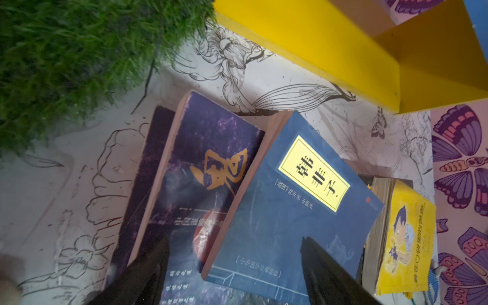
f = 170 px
> Reply with right or left: which side of the yellow label located at (315, 173) is the dark purple book located at (206, 163) on in the image?
left
> Will the fingertips stop short of the dark purple book located at (206, 163) if the gripper is pushed forward 7 cm?
no
